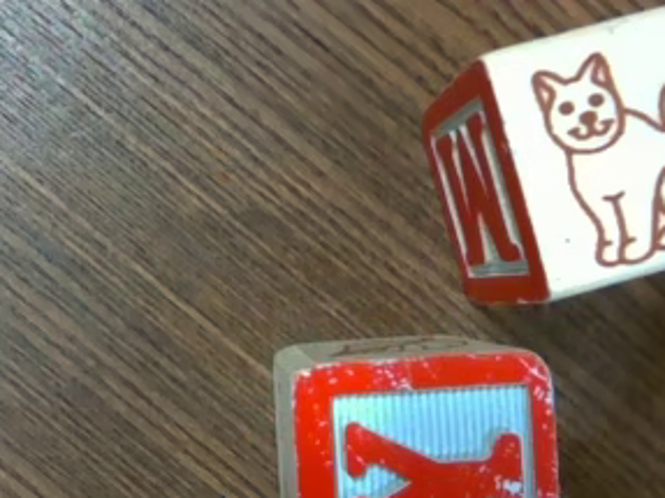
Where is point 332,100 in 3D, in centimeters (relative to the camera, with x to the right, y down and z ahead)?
(0.0, -2.3, 11.8)

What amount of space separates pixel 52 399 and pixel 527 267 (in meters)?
0.070

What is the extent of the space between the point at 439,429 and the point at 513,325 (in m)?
0.040

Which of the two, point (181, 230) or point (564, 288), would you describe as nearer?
point (564, 288)

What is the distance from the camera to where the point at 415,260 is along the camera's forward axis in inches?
4.65

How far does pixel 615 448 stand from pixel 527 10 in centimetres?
6.9

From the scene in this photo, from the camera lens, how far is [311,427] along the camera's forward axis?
0.267 ft

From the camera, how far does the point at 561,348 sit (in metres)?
0.120

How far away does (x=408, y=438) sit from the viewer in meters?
0.083

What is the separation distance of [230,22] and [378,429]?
0.068 m

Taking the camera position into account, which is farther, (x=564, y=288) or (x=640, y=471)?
(x=640, y=471)

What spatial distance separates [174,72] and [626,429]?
0.088m

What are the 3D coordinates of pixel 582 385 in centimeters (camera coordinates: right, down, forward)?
(3.8, 2.1, 12.1)

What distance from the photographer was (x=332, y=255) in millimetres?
116

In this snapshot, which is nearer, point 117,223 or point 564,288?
point 564,288

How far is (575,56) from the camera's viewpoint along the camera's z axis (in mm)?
91

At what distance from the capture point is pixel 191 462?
0.366ft

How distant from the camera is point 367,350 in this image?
0.309 ft

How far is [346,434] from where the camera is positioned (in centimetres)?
8.2

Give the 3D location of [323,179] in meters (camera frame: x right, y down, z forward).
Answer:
(-0.002, -0.011, 0.117)
